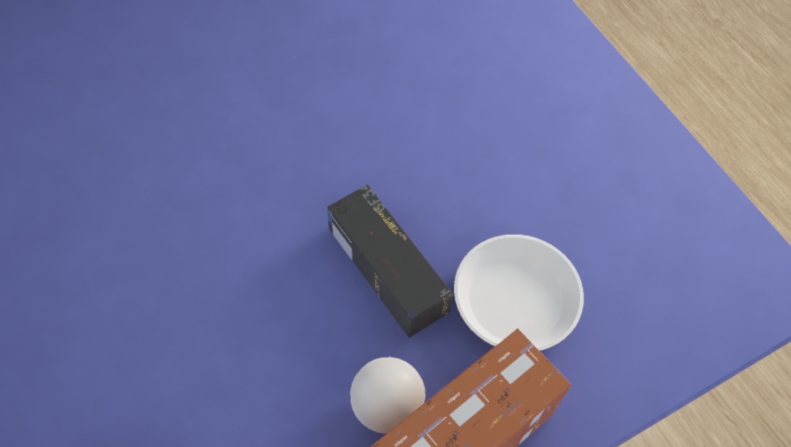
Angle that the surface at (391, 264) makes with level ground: 0 degrees
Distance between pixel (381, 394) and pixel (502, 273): 18.8 cm
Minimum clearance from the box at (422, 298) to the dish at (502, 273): 0.5 cm
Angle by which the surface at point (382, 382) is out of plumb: 82 degrees
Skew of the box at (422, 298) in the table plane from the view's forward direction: 37 degrees
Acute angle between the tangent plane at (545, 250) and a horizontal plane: 56 degrees
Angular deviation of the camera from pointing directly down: 29 degrees
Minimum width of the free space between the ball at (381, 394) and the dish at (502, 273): 6.7 cm
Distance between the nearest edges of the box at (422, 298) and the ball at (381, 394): 3.5 cm
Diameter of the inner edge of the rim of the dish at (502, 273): 11.3 cm
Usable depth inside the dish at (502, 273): 1.7 cm
